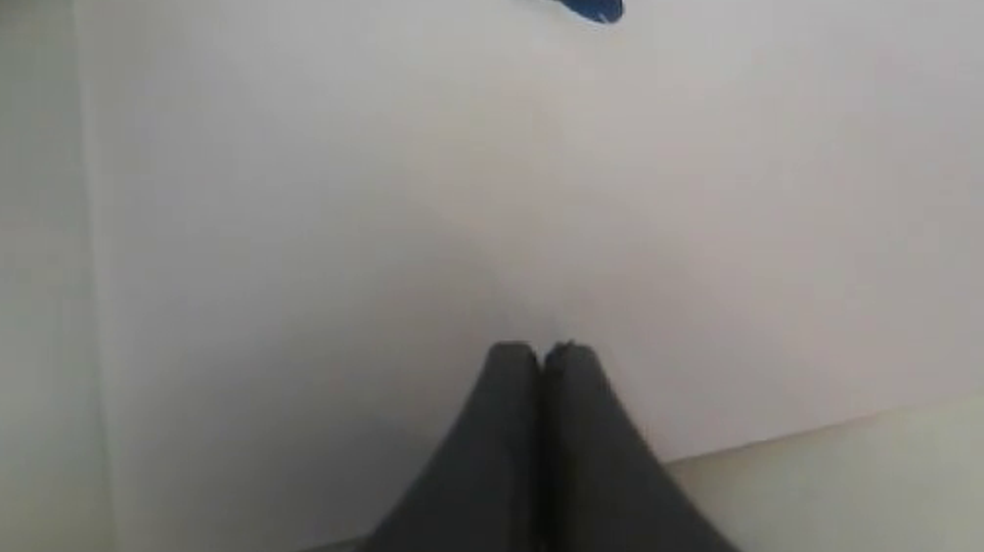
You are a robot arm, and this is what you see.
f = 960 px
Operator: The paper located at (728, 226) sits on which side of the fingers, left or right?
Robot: Should be right.
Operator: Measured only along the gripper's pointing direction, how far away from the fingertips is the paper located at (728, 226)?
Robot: I'd say 1.7 inches.
